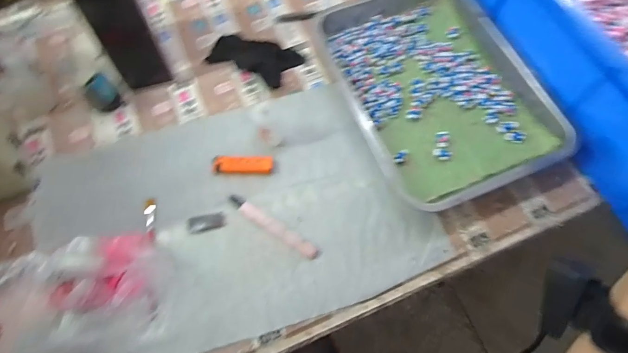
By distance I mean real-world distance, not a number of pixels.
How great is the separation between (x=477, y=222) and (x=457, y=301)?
28.82 inches

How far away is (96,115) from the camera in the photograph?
1.708 feet

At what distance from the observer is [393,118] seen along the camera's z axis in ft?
1.696

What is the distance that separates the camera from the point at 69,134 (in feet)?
1.661

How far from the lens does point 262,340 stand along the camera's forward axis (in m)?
0.408

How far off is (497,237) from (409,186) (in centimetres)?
12.6

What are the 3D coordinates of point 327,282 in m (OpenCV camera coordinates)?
(0.016, 0.130, 0.434)

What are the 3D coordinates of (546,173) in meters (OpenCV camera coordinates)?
(0.320, -0.005, 0.488)

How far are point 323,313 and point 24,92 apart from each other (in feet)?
1.708

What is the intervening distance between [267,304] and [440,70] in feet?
1.375

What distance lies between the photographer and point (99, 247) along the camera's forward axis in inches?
15.49

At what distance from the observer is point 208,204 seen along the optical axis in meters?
0.468

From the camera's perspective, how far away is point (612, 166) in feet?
1.493

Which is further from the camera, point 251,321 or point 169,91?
point 169,91

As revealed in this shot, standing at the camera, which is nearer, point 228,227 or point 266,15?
point 228,227

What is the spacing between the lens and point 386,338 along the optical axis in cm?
105.2

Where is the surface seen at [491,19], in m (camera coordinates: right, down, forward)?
(0.269, -0.237, 0.537)

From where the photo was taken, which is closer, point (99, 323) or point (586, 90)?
point (99, 323)

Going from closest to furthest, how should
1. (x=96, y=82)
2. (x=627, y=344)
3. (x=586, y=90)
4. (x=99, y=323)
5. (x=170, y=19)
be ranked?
1. (x=627, y=344)
2. (x=99, y=323)
3. (x=586, y=90)
4. (x=96, y=82)
5. (x=170, y=19)

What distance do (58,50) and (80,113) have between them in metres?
0.121

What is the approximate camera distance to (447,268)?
0.449m

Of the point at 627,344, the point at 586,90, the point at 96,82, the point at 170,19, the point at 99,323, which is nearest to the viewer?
the point at 627,344

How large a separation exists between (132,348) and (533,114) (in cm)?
59.2
